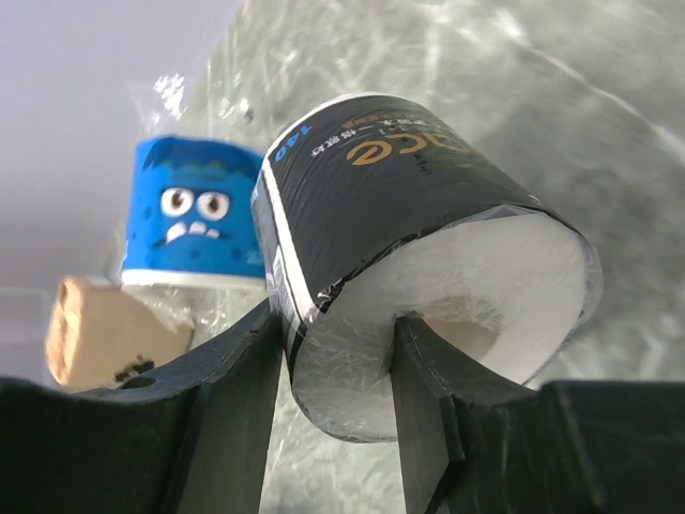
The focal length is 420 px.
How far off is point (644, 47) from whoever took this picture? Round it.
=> 0.18m
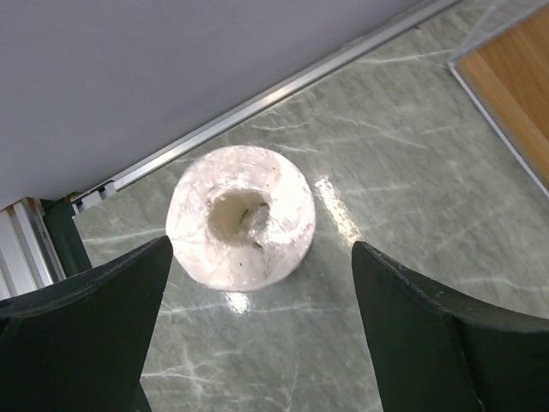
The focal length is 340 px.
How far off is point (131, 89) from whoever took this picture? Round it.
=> 0.27m
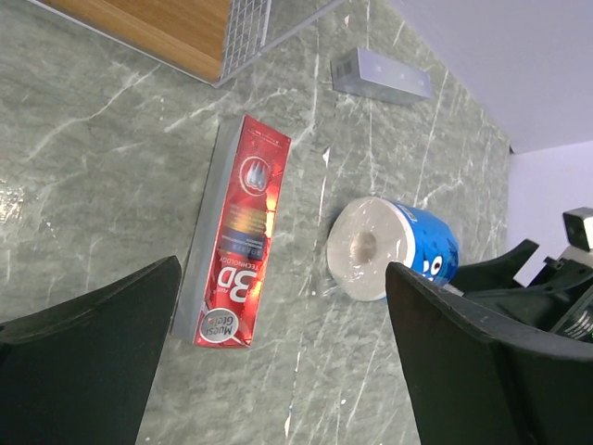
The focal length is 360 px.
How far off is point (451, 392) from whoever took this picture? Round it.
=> 0.09m
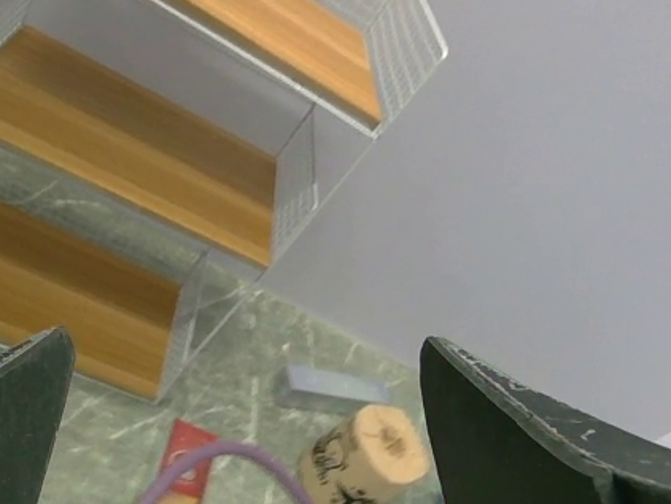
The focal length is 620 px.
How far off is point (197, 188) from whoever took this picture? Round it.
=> 0.56m
